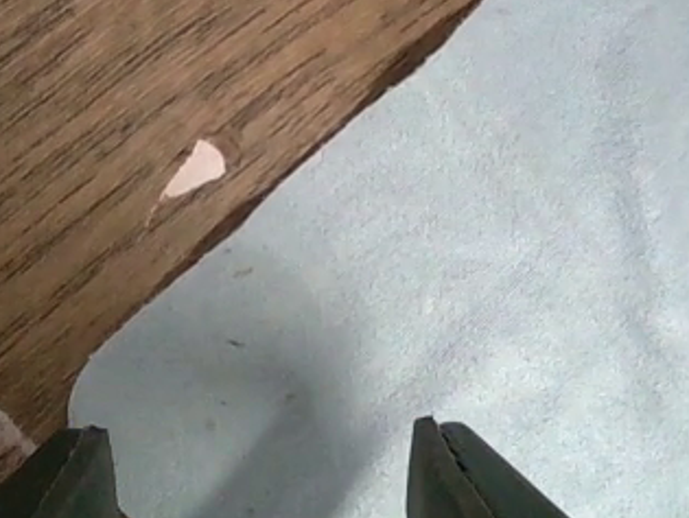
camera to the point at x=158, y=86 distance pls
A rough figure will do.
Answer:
Close to 98 millimeters.
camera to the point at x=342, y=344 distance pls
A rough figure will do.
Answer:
Close to 109 millimeters.
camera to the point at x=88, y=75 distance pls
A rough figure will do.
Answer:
Close to 94 millimeters.
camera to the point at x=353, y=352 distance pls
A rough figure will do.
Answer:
Close to 110 millimeters.
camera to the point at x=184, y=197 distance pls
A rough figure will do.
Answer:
Close to 100 millimeters.
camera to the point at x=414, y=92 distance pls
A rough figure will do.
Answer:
Close to 109 millimeters.
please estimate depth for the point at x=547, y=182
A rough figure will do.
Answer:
119 millimeters, roughly.
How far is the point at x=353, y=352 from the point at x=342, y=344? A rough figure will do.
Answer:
~2 millimeters
